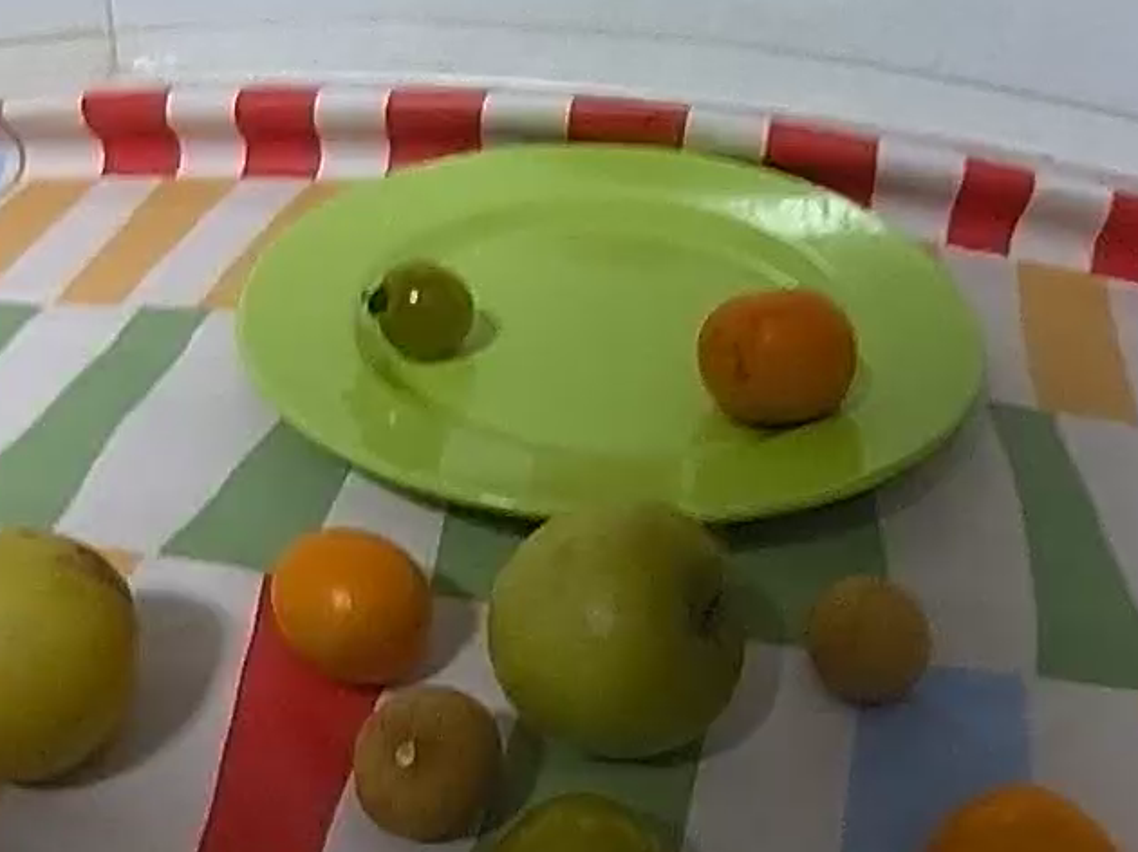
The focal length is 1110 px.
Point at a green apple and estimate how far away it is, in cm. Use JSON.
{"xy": [618, 630], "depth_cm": 19.3}
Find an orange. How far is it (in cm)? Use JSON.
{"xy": [775, 356], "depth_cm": 27.0}
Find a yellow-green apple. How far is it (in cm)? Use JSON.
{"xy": [22, 656], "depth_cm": 18.1}
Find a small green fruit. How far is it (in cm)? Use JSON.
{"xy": [423, 307], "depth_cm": 29.9}
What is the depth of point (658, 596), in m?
0.20
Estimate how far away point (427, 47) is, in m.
0.40
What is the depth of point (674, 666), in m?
0.20
